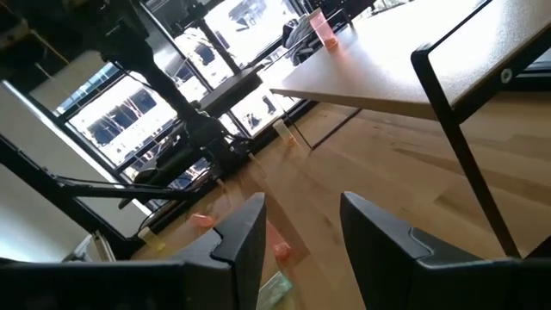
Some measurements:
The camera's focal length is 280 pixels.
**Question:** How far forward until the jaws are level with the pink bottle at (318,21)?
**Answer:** About 42.1 cm.

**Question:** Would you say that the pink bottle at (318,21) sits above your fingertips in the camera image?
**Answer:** Yes.

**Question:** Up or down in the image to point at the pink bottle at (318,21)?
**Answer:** Up.

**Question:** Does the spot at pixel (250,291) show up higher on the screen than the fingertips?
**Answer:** No.

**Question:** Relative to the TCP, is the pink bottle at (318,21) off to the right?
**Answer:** Yes.

